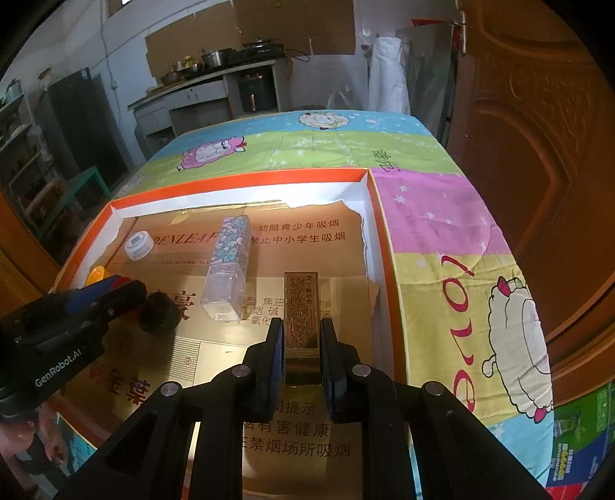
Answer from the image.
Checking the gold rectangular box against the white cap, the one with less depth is the gold rectangular box.
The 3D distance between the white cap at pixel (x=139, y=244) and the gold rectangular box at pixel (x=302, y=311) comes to 17.0cm.
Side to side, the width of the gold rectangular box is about 1.7cm.
